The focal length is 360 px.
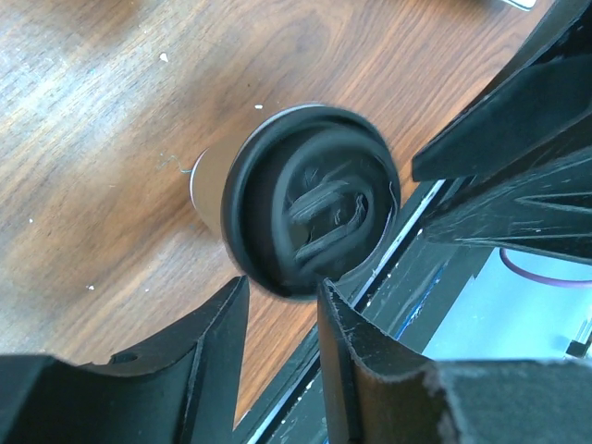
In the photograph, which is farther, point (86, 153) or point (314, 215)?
point (86, 153)

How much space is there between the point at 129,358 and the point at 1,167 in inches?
6.26

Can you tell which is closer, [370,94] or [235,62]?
[235,62]

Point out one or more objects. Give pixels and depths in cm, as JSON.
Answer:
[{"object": "lid", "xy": [310, 198], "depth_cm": 14.6}]

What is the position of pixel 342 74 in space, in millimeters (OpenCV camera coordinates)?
(31, -116, 277)

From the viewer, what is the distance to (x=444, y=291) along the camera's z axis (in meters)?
0.399

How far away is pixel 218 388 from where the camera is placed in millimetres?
93

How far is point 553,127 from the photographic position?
149mm

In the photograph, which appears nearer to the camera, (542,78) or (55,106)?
(542,78)

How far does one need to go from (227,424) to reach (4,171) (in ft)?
0.535

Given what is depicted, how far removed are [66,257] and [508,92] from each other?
227mm

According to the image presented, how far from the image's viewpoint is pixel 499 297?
18.76 inches

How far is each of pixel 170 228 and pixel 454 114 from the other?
30.0 cm

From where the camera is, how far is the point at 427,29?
32.2 cm

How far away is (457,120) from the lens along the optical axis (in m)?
0.154

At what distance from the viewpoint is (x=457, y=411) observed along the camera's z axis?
0.102 ft

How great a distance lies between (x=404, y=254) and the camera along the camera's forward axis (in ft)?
1.168

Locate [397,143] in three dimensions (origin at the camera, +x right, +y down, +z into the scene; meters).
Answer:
(0.086, -0.073, 0.325)
